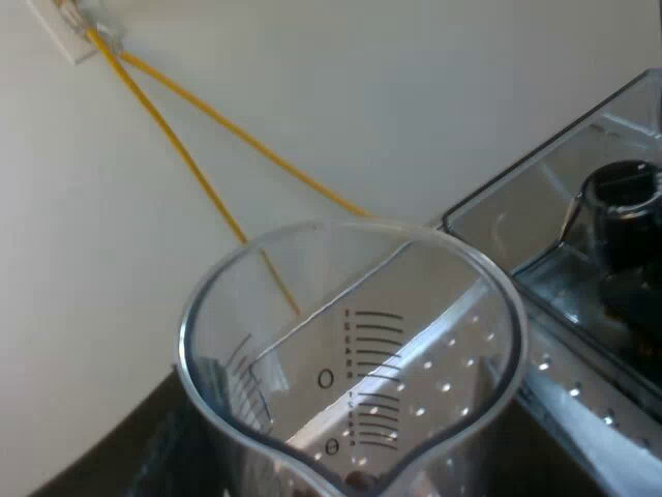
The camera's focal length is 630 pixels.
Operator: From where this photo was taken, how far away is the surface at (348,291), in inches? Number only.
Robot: 4.8
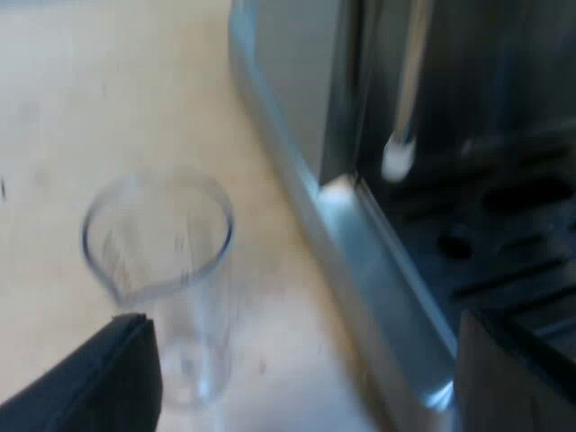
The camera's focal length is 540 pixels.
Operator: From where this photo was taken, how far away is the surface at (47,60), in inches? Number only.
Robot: 16.8
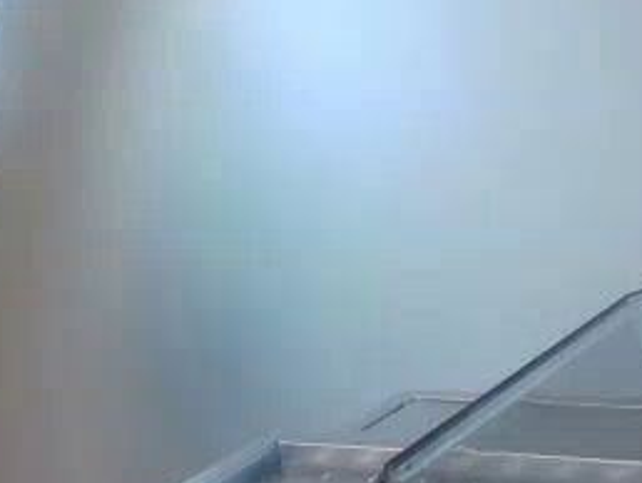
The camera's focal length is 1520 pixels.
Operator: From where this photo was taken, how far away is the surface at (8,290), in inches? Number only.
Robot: 63.5
